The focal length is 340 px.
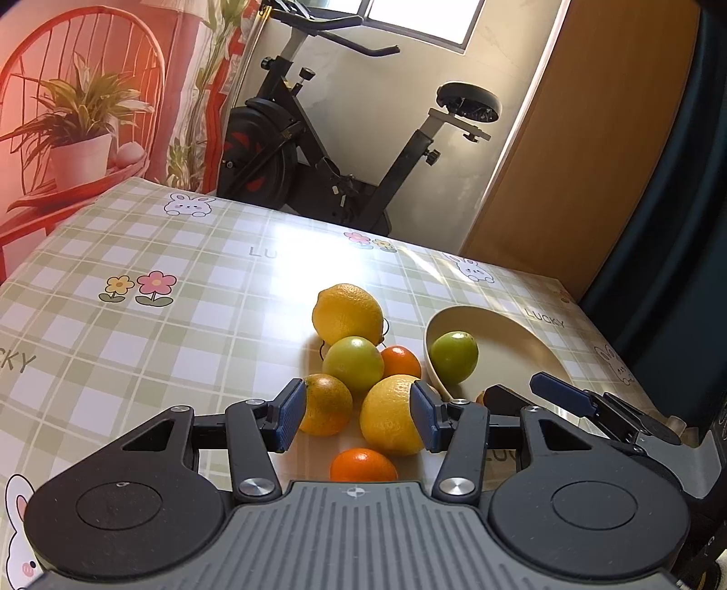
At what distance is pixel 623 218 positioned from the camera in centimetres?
53.0

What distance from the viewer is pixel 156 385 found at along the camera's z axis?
0.205 metres

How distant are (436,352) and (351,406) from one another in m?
0.099

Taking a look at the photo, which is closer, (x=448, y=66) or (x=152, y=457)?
(x=152, y=457)

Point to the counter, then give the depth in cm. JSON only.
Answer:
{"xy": [182, 291], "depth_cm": 28.6}

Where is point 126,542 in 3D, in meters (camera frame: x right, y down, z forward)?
(-0.039, 0.040, 0.037)

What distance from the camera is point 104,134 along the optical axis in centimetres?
41.1

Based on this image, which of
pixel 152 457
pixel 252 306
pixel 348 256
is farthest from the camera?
pixel 348 256

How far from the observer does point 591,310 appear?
2.032 feet

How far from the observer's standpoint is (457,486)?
61mm

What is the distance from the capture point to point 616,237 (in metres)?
0.554

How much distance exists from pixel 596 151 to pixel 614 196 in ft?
0.333

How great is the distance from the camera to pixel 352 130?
1.225 meters

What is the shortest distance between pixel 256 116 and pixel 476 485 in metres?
1.229

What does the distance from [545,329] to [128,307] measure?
0.515 m

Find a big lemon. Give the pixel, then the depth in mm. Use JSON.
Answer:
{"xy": [391, 415], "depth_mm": 201}

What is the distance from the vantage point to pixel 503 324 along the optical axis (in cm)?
37.2

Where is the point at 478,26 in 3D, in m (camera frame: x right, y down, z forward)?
(0.433, -0.994, 0.836)

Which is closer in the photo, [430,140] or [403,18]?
[430,140]
